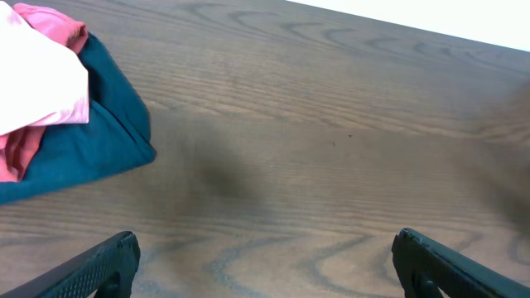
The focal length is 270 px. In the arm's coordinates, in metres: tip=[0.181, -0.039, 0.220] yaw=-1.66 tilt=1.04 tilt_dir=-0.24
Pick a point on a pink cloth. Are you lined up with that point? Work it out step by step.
Pink cloth: pixel (43, 71)
Going straight down, the gripper lands at: (210, 292)
Gap right in the picture ≈ -0.180 m
Gap up in the picture ≈ 0.166 m
Picture right, in the arm's axes = (cos(yaw), sin(yaw)) = (cos(-1.66), sin(-1.66)) = (-0.089, -0.996)
Picture up, in the arm's axes = (-sin(yaw), cos(yaw)) = (0.996, -0.089)
Move = gap right · picture right + gap up · picture up = -0.180 · (-0.089, -0.996) + 0.166 · (0.996, -0.089) = (0.181, 0.165) m
New position = tip + move = (0.181, -0.039) + (0.181, 0.165) = (0.362, 0.126) m
Distance to move = √(0.181² + 0.165²) = 0.245 m
Lined up (within 0.02 m)? 0.245 ≥ 0.02, so no
